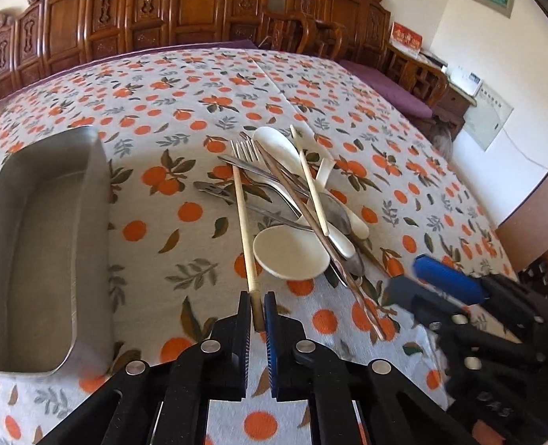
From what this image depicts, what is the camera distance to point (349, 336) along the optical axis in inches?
6.24

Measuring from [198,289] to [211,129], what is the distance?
0.20 meters

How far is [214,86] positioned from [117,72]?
0.850 ft

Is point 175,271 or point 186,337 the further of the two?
point 175,271

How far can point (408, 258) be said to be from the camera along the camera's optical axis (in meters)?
0.21

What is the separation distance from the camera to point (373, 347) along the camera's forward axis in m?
0.16

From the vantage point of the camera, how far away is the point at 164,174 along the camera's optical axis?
21.5cm

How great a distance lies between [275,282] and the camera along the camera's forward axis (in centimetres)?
17.4

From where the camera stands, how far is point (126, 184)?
0.655 feet

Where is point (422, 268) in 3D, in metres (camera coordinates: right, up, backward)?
(0.106, -0.030, -0.146)

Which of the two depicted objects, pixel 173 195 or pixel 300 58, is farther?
pixel 300 58

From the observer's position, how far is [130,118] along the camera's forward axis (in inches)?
10.46

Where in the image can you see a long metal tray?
(41, 246)

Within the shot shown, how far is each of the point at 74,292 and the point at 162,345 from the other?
0.223ft

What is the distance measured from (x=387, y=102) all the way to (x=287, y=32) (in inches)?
21.34

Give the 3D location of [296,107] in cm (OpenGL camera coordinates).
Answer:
(3.6, 17.9, -34.8)

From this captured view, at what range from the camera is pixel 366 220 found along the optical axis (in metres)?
0.23

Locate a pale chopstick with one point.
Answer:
(242, 214)
